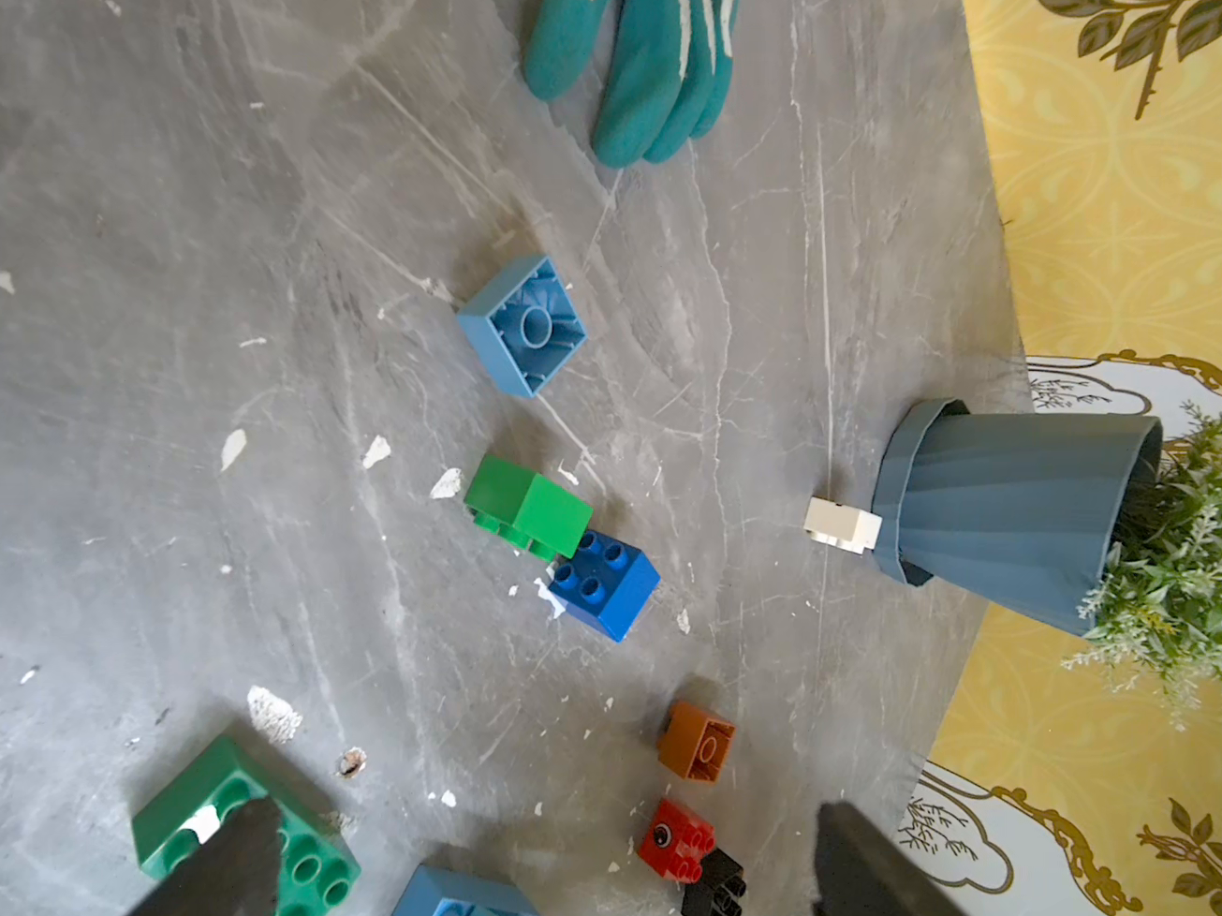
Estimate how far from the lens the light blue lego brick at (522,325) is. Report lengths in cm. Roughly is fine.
Approx. 22 cm.

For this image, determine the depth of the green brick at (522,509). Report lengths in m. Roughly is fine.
Approx. 0.21 m.

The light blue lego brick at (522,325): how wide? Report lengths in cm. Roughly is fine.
Approx. 4 cm.

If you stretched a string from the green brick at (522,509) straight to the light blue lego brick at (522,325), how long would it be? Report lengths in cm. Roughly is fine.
Approx. 6 cm.

